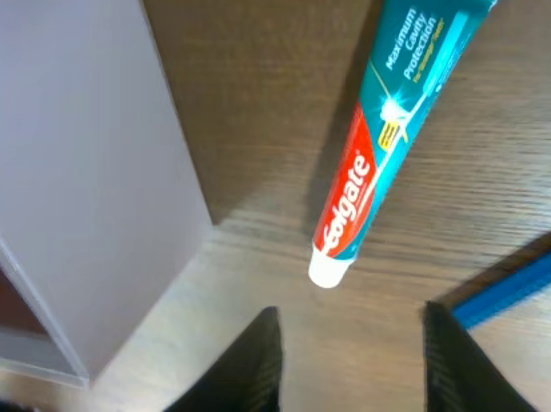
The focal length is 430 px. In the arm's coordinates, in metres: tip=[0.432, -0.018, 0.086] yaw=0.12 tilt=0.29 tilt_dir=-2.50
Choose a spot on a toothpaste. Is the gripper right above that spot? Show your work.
Toothpaste: pixel (392, 132)
Where the gripper would land: (398, 148)
Gap right in the image ≈ -0.002 m
Gap up in the image ≈ 0.006 m
Image right, in the arm's axes = (cos(yaw), sin(yaw)) = (cos(0.12), sin(0.12)) = (0.993, 0.120)
Image up, in the arm's axes = (-sin(yaw), cos(yaw)) = (-0.120, 0.993)
Move = gap right × image right + gap up × image up = -0.002 × (0.993, 0.120) + 0.006 × (-0.120, 0.993) = (-0.003, 0.006) m
New position = tip + move = (0.432, -0.018) + (-0.003, 0.006) = (0.429, -0.012) m
Length of the move = √((-0.003)² + 0.006²) = 0.007 m
Lined up (within 0.02 m)? 0.007 < 0.02, so yes
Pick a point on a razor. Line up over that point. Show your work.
Razor: pixel (546, 271)
Where the gripper would land: (398, 148)
Gap right in the image ≈ 0.066 m
Gap up in the image ≈ -0.053 m
Image right, in the arm's axes = (cos(yaw), sin(yaw)) = (cos(0.12), sin(0.12)) = (0.993, 0.120)
Image up, in the arm's axes = (-sin(yaw), cos(yaw)) = (-0.120, 0.993)
Move = gap right × image right + gap up × image up = 0.066 × (0.993, 0.120) + (-0.053) × (-0.120, 0.993) = (0.072, -0.045) m
New position = tip + move = (0.432, -0.018) + (0.072, -0.045) = (0.504, -0.063) m
Length of the move = √(0.072² + (-0.045)²) = 0.085 m
Lined up before moving (within 0.02 m)? 0.085 ≥ 0.02, so no
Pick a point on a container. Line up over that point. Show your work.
Container: pixel (54, 132)
Where the gripper would land: (398, 148)
Gap right in the image ≈ -0.103 m
Gap up in the image ≈ 0.017 m
Image right, in the arm's axes = (cos(yaw), sin(yaw)) = (cos(0.12), sin(0.12)) = (0.993, 0.120)
Image up, in the arm's axes = (-sin(yaw), cos(yaw)) = (-0.120, 0.993)
Move = gap right × image right + gap up × image up = -0.103 × (0.993, 0.120) + 0.017 × (-0.120, 0.993) = (-0.104, 0.005) m
New position = tip + move = (0.432, -0.018) + (-0.104, 0.005) = (0.328, -0.013) m
Length of the move = √((-0.104)² + 0.005²) = 0.104 m
Lined up before moving (within 0.02 m)? 0.104 ≥ 0.02, so no
